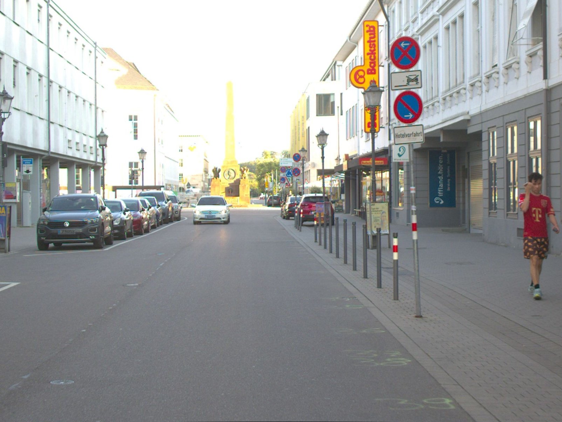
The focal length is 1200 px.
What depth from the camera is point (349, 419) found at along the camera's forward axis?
837cm

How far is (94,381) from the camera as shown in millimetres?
9840

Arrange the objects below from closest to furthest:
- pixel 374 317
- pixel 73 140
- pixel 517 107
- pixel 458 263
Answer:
1. pixel 374 317
2. pixel 458 263
3. pixel 517 107
4. pixel 73 140

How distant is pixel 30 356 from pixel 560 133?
61.4 feet

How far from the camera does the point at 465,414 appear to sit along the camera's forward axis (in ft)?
28.1

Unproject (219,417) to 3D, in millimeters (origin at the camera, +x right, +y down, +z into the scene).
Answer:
(-432, 1425, 8374)

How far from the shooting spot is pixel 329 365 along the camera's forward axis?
1089 centimetres

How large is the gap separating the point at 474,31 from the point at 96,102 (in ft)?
135

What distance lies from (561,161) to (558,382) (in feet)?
59.2

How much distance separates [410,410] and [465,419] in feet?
1.66

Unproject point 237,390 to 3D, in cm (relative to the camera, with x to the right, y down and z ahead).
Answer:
(-34, 140, 947)

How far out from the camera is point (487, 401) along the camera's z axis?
360 inches

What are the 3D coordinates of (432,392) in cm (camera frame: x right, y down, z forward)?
(118, 140, 936)

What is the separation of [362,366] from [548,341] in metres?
2.93

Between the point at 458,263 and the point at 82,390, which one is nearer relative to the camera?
the point at 82,390

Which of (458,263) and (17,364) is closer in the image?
(17,364)

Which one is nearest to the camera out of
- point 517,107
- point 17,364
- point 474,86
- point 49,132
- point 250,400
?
point 250,400

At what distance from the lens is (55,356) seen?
36.9 feet

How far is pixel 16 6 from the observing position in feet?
168

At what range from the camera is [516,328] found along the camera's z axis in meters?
14.1

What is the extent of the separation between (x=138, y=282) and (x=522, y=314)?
7204mm

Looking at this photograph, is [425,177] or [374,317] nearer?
[374,317]

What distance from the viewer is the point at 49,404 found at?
8.76 metres
